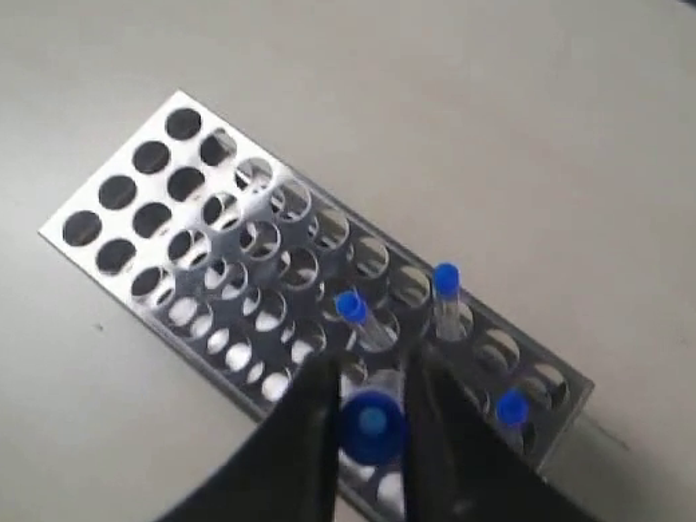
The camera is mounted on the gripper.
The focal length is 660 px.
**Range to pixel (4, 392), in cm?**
41.8 cm

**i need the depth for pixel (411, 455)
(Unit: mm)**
104 mm

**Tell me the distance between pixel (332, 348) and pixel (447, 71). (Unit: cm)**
24.0 cm

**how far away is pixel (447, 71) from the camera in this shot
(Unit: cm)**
46.4 cm

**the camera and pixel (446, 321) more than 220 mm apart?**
yes

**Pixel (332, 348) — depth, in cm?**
32.5 cm

